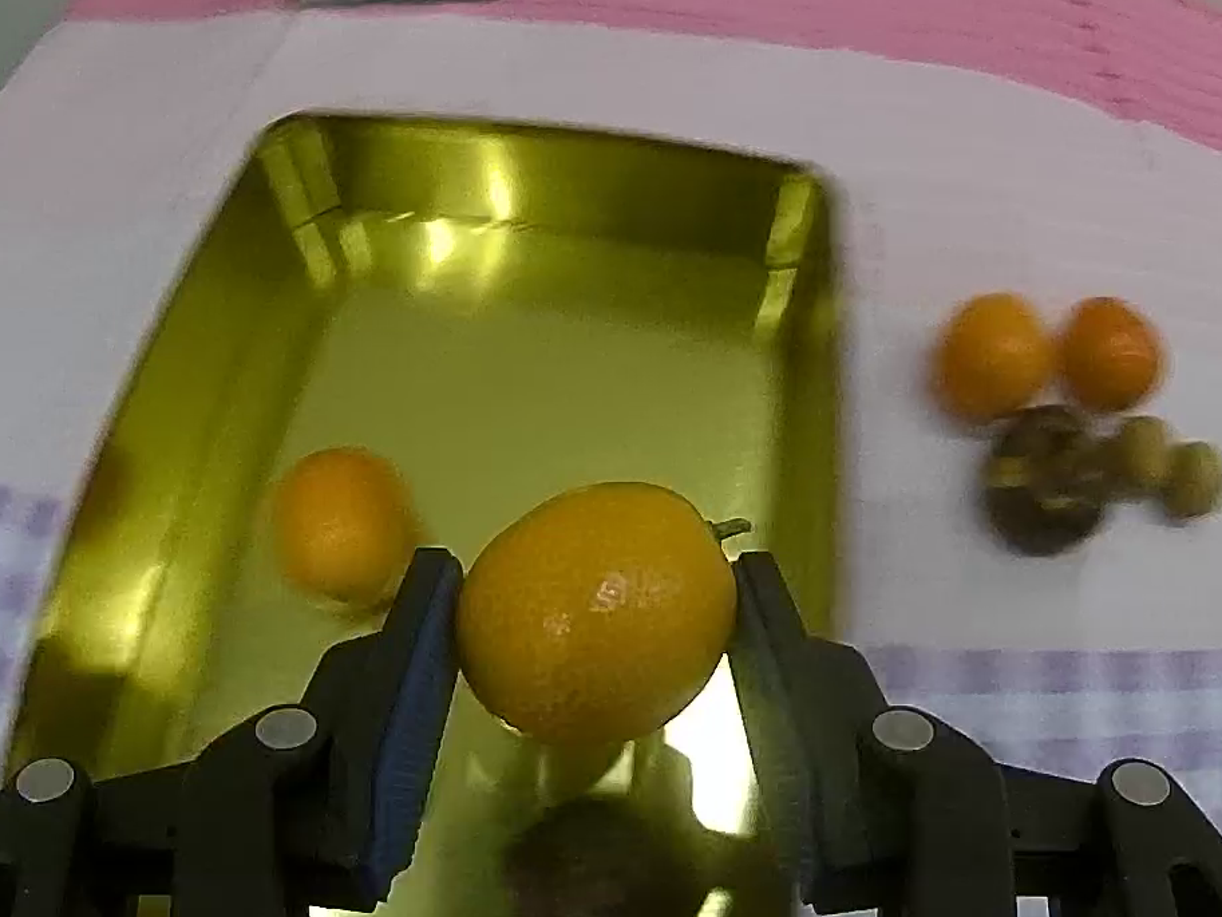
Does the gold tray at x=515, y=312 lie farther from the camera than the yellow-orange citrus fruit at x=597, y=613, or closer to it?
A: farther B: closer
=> A
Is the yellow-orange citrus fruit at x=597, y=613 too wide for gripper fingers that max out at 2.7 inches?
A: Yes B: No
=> B
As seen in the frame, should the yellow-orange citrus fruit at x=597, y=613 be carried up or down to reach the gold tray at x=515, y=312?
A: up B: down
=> A
